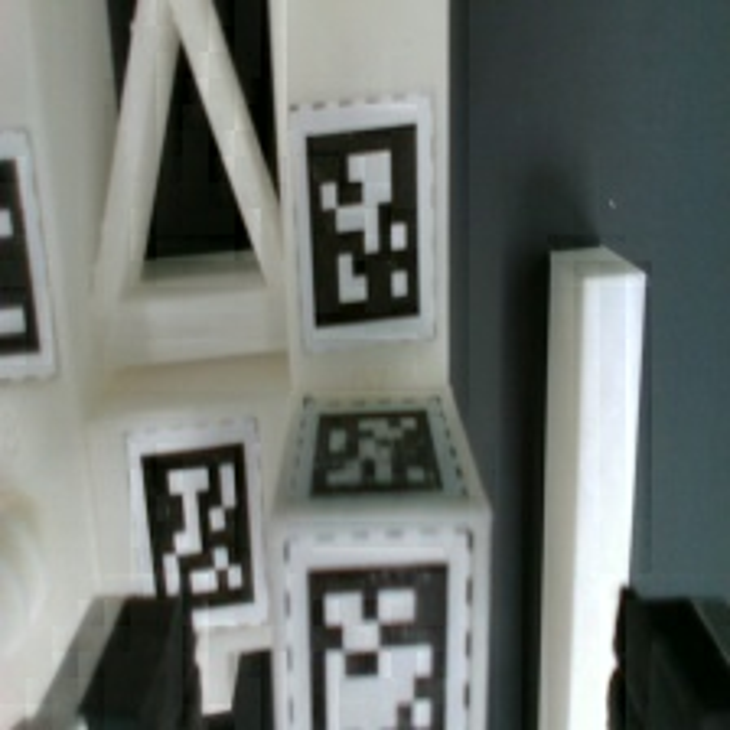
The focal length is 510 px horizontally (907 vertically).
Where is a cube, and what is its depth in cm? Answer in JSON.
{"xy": [382, 526], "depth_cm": 7.6}
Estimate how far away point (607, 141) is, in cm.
19.2
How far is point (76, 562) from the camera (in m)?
0.109
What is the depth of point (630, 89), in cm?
19.0
